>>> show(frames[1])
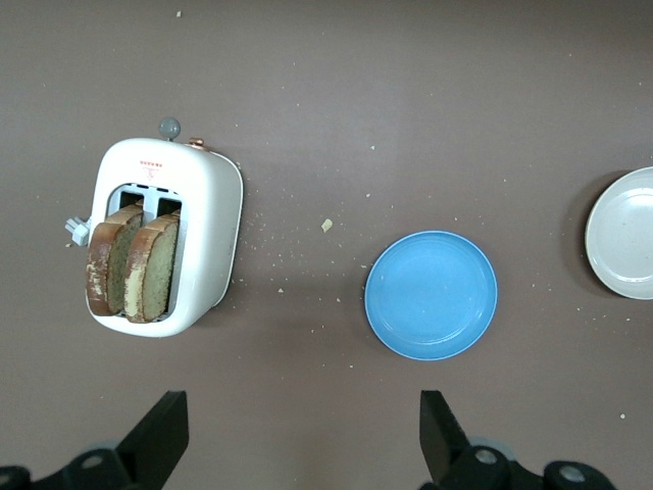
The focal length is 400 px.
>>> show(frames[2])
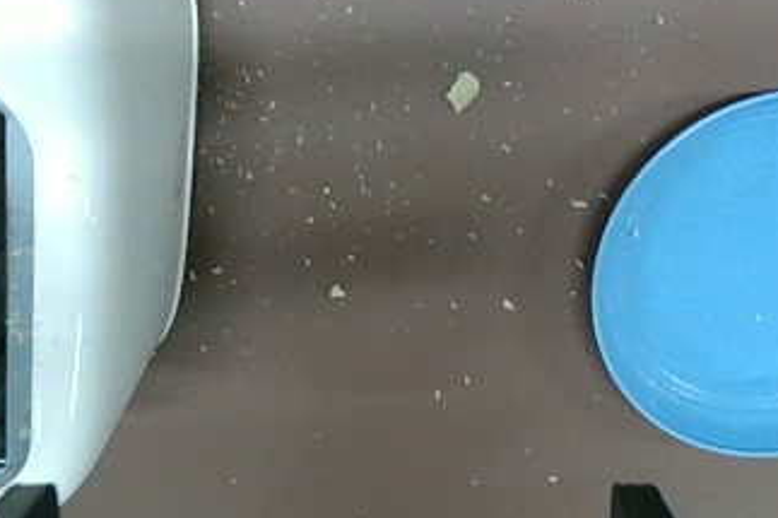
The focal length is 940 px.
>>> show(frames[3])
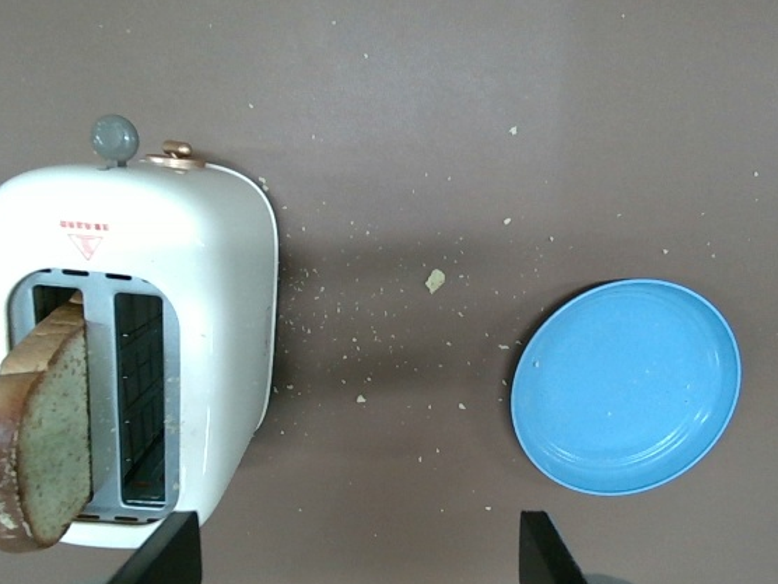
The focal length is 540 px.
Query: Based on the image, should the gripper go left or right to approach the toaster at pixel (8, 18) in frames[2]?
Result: left
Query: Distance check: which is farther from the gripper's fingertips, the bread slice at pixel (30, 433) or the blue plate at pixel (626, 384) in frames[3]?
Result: blue plate
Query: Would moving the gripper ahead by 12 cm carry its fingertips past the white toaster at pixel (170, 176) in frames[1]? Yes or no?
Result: no
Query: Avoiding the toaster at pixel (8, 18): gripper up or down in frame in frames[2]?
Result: down
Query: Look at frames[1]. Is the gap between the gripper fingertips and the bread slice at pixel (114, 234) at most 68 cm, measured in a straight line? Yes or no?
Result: yes
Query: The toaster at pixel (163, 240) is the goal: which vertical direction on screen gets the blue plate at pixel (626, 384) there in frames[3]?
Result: up
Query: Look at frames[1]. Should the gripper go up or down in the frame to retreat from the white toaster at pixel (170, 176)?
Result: down
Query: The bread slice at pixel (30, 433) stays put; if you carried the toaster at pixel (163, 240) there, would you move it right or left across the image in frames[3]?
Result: left
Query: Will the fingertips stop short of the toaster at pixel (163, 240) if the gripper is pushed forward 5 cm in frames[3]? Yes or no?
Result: yes
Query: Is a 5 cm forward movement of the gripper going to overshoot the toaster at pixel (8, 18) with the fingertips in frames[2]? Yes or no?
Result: no
